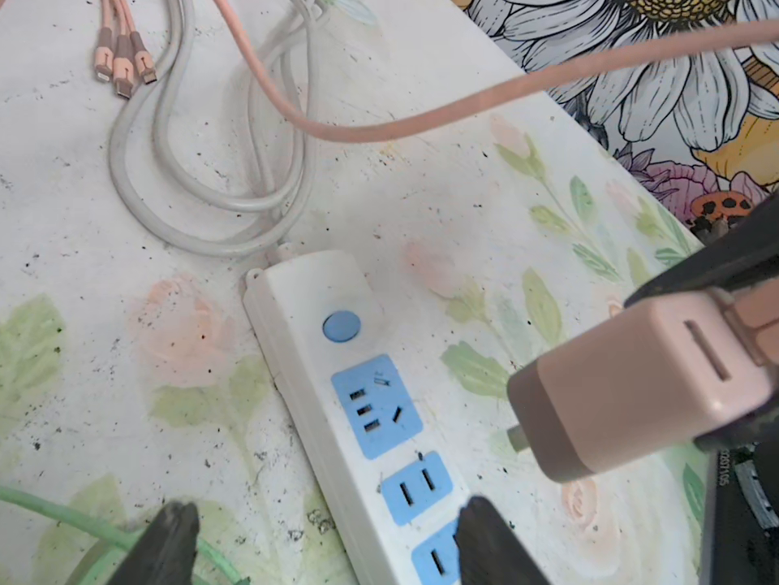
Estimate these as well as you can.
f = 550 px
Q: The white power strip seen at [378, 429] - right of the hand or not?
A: Yes
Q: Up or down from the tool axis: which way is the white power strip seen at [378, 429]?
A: Down
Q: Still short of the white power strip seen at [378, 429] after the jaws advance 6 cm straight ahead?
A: Yes
